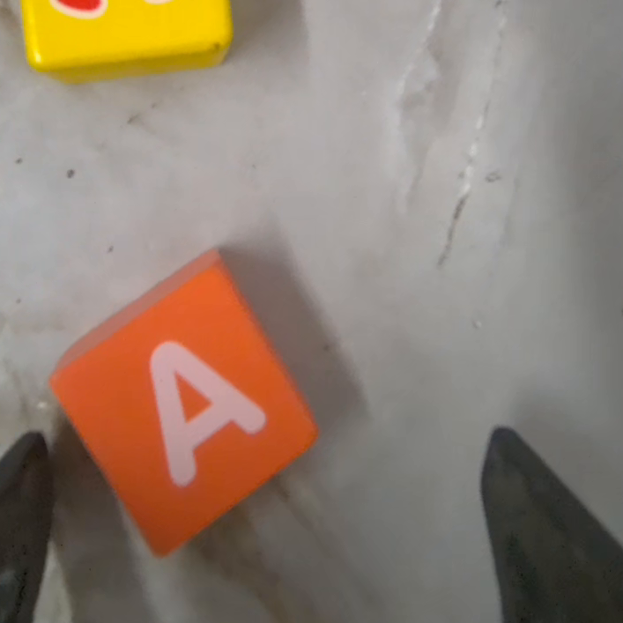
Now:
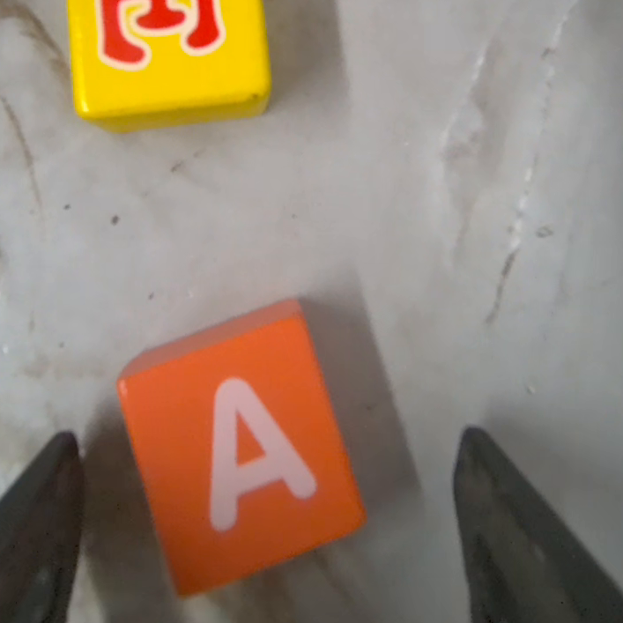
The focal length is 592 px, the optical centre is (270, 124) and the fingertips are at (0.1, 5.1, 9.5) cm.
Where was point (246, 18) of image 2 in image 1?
out of view
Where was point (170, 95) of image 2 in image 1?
[129, 45]
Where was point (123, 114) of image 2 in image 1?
[79, 64]
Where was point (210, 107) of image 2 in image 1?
[170, 57]
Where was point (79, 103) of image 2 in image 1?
[32, 54]
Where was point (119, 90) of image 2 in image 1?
[74, 39]
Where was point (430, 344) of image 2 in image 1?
[384, 285]
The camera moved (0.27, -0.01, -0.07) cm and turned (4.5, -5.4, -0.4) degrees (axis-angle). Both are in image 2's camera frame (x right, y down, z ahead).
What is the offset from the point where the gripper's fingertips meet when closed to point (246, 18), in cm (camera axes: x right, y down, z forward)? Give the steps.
Same point in image 1: out of view, so can't triangulate
Depth by eye ≈ 8.8 cm
Right of the camera = (x - centre x) * depth / focal length = (246 - 270) * 8.8 / 592 = -0.4 cm
Down from the camera = (y - centre y) * depth / focal length = (18 - 124) * 8.8 / 592 = -1.6 cm
From the fingertips = (right, down, depth) - fingertips = (-0.4, -1.6, 8.8) - (0.1, 5.1, 9.5) = (-0.5, -6.7, -0.7) cm
Would the fingertips close on that exact spot? no
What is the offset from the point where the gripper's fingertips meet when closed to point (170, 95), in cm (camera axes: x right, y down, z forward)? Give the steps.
Same point in image 1: (129, 45)
Lens distortion: small
Without the rotation = (129, 45) rotated by (-4.5, 5.4, 0.4) degrees = (188, 92)
Shift in x = 188 - 170 = 18 px
Pixels from centre = 188 - 270 = -82 px
Depth = (focal length * move right - pixels from centre * move ahead) / shift = (592 * 0.27 - (-82) * (-0.07)) / 18 = (159.84 - 5.74) / 18 = 154.1 / 18 = 8.6 cm
Right of the camera = (x - centre x) * depth / focal length = (170 - 270) * 8.6 / 592 = -1.5 cm
Down from the camera = (y - centre y) * depth / focal length = (95 - 124) * 8.6 / 592 = -0.4 cm
From the fingertips = (right, down, depth) - fingertips = (-1.5, -0.4, 8.6) - (0.1, 5.1, 9.5) = (-1.6, -5.5, -0.9) cm
Would the fingertips close on that exact spot? no
